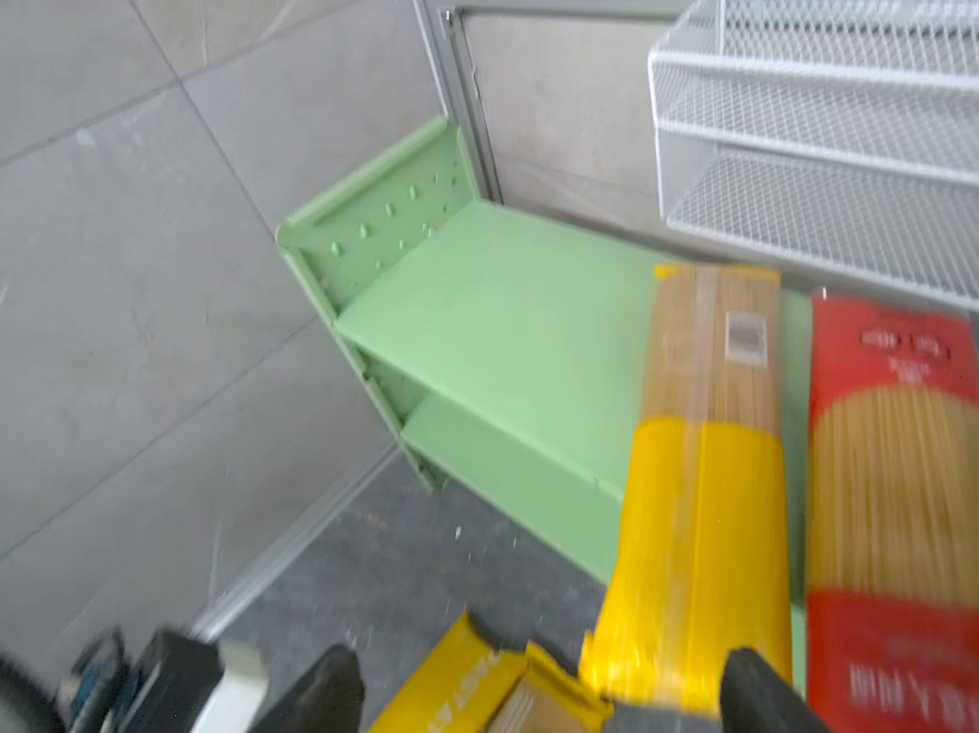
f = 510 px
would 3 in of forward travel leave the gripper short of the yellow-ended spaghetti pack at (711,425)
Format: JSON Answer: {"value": true}
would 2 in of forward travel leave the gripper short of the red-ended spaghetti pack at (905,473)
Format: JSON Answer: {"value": true}
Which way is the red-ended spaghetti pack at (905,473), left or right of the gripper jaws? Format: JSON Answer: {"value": "right"}
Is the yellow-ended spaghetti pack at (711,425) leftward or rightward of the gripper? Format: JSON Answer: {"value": "right"}
